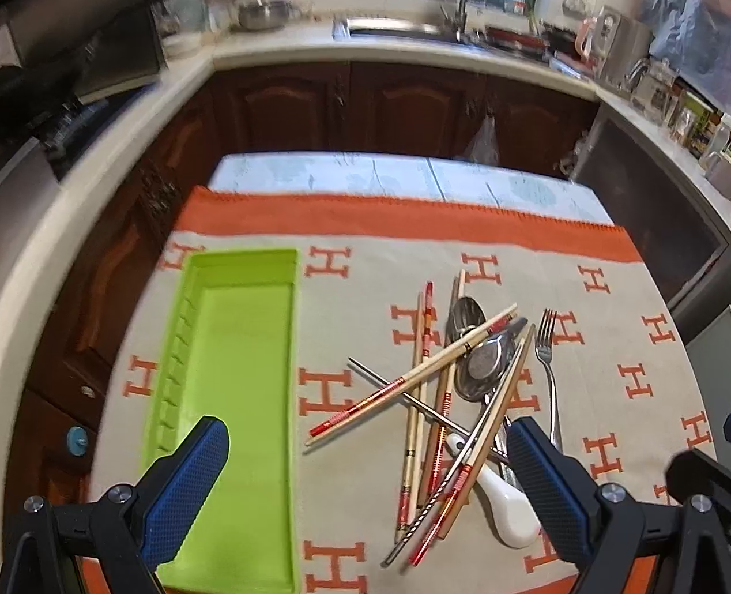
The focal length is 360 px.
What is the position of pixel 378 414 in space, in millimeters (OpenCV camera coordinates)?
(11, 99, 288)

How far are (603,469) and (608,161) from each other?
3.003 feet

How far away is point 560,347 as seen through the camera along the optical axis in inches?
13.31

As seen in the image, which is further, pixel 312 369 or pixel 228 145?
pixel 228 145

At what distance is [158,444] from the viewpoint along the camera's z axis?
0.22 meters

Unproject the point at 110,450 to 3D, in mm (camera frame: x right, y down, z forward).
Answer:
(-231, 135, 237)

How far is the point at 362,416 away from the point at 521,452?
205 millimetres

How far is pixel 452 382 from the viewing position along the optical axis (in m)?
0.31

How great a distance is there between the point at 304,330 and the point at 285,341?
22 millimetres

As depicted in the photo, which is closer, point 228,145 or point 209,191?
point 209,191

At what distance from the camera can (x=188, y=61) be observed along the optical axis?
65.9 centimetres

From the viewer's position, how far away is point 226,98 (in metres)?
0.78

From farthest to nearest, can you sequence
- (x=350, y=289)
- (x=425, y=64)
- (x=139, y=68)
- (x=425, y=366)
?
1. (x=425, y=64)
2. (x=139, y=68)
3. (x=350, y=289)
4. (x=425, y=366)

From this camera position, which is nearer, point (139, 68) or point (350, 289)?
point (350, 289)

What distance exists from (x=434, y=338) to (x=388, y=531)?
18.4 cm

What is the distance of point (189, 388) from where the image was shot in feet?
0.93

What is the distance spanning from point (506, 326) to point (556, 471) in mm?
282

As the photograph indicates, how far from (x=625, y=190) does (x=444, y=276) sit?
2.517 ft

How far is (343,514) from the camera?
0.23 m

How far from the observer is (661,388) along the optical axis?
30.8cm

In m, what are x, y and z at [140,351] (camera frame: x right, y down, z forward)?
(-0.225, 0.052, 0.300)

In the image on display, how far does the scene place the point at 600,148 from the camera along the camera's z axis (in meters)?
0.82

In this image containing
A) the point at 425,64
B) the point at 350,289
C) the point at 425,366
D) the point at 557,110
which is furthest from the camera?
the point at 557,110
